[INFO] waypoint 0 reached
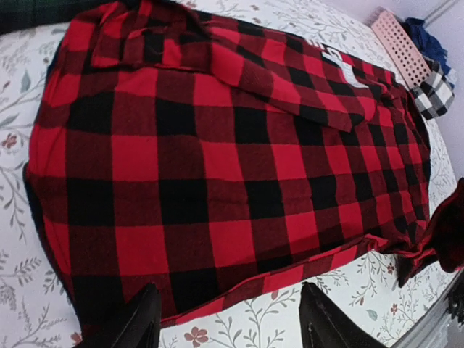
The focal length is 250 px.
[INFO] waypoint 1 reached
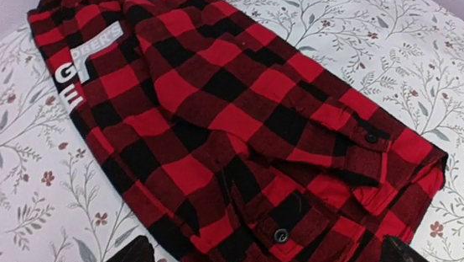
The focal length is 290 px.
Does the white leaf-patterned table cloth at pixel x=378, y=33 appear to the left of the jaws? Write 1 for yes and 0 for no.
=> 0
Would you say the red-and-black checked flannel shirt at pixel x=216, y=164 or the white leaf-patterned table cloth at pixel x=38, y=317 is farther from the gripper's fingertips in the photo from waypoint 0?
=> The white leaf-patterned table cloth
